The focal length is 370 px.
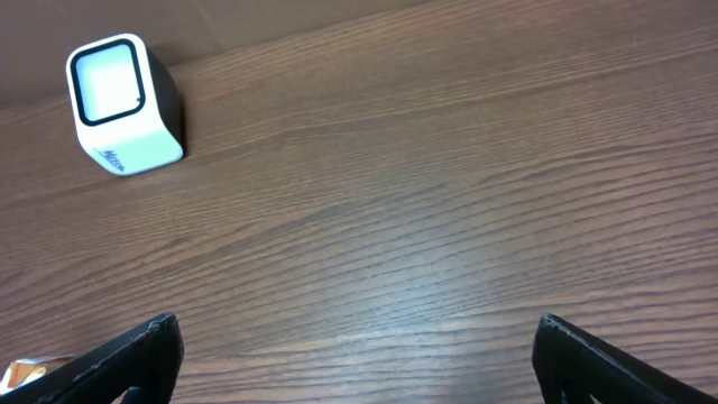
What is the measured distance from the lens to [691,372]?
25.5 cm

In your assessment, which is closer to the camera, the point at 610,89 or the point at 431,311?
the point at 431,311

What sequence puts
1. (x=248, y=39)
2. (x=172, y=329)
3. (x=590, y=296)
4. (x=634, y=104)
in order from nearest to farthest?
(x=172, y=329), (x=590, y=296), (x=634, y=104), (x=248, y=39)

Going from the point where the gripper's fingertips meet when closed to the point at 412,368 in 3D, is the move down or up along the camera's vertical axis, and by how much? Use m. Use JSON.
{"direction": "down", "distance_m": 0.097}

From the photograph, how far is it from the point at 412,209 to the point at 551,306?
0.456ft

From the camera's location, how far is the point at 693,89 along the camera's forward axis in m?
0.349

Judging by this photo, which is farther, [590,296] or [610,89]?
[610,89]

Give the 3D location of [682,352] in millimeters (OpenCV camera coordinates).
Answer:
(236, 110, 260)

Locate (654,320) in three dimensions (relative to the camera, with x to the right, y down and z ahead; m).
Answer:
(0.225, 0.090, 0.271)

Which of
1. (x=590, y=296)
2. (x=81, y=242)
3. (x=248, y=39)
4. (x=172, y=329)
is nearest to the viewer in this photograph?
(x=172, y=329)

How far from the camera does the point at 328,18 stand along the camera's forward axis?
0.463m

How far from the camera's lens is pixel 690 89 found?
0.349 metres

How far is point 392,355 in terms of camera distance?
29.1cm

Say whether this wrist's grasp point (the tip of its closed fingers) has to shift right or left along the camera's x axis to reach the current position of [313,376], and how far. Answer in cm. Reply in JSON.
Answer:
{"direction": "left", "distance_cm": 3.4}

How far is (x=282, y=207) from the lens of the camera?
0.366 m

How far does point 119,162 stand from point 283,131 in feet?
0.593

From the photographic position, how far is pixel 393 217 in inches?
13.48

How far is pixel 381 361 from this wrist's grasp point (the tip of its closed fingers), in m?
0.218

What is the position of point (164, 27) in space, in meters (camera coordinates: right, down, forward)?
(-0.235, -0.213, 0.444)

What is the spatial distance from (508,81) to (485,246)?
18.9 cm

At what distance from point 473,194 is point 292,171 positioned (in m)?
0.184

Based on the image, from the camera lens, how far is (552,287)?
0.293 metres

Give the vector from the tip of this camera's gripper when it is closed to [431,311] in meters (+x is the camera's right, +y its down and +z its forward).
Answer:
(0.063, 0.057, 0.206)

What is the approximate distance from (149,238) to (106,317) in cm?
8.2

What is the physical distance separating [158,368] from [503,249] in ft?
0.938

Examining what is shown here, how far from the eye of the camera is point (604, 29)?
39.7cm

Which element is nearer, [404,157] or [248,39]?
[404,157]
